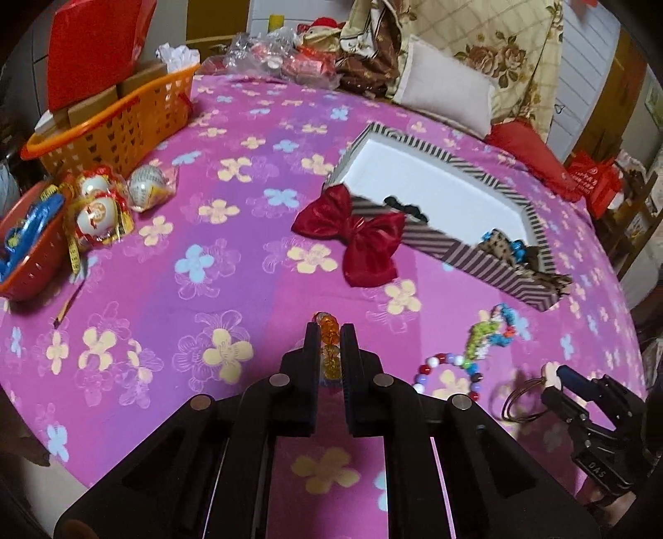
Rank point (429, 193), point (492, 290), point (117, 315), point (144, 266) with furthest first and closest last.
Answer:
point (429, 193) > point (492, 290) > point (144, 266) > point (117, 315)

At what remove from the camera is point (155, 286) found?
0.190m

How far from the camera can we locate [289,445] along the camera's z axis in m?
0.142

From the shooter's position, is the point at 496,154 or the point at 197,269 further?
the point at 496,154

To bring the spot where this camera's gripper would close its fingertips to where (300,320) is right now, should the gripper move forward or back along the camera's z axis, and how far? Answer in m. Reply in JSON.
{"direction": "forward", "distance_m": 0.070}

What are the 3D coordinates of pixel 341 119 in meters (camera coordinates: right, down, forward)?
(0.028, -0.307, 0.453)

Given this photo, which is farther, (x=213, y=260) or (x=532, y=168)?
(x=532, y=168)

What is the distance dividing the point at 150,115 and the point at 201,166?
142mm

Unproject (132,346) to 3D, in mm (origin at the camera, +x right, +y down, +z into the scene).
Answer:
(-158, 61, 156)

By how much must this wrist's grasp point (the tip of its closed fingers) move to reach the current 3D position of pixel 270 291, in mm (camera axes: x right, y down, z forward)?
(-48, -18, 79)

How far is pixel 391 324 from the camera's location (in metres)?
0.211

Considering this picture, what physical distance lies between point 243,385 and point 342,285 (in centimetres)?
11.8

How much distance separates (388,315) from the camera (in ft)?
0.704

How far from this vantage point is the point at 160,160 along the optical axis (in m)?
0.296

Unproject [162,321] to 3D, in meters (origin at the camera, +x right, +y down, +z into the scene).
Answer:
(-0.135, 0.041, 0.174)

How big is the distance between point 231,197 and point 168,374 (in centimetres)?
19.7

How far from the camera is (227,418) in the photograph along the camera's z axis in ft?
0.201

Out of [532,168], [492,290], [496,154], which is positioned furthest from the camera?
[532,168]

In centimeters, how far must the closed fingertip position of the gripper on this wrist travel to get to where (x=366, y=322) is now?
8.4

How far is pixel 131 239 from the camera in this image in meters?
0.211

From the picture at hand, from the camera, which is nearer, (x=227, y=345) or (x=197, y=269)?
(x=227, y=345)

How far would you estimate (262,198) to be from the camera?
0.900 feet

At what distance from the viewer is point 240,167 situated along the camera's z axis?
28.8cm

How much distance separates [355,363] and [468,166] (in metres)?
0.423

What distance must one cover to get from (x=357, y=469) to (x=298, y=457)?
0.042m

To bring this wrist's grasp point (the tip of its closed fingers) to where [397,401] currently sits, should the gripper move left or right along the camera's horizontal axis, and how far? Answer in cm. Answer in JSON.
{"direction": "right", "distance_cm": 2.0}

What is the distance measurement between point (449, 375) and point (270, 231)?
215 mm
